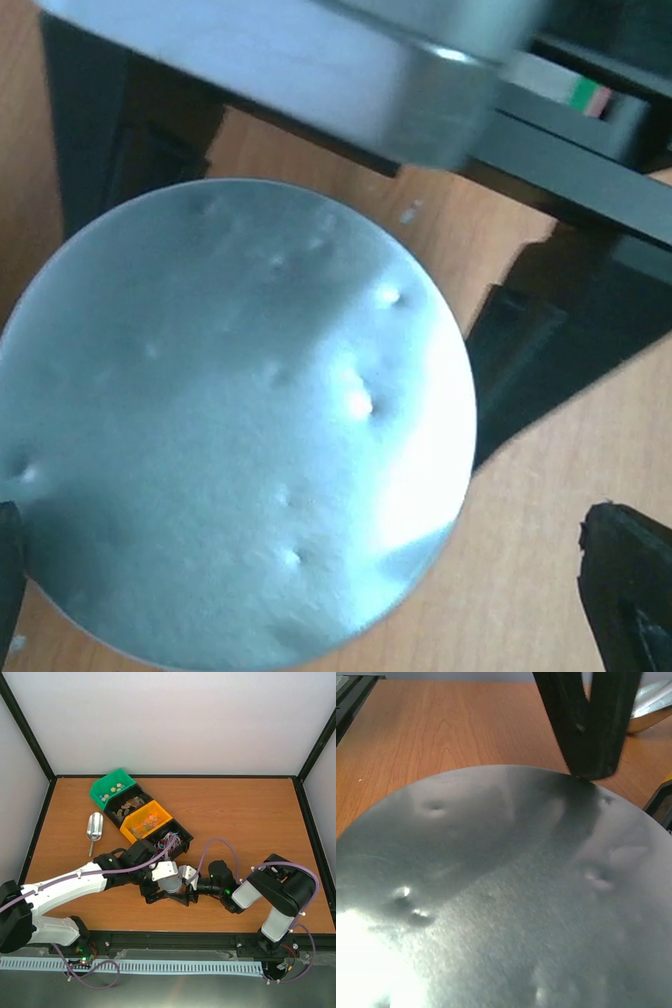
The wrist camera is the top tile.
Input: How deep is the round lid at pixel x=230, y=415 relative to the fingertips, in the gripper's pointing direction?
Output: 0.013 meters
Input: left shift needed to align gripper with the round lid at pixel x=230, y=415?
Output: yes
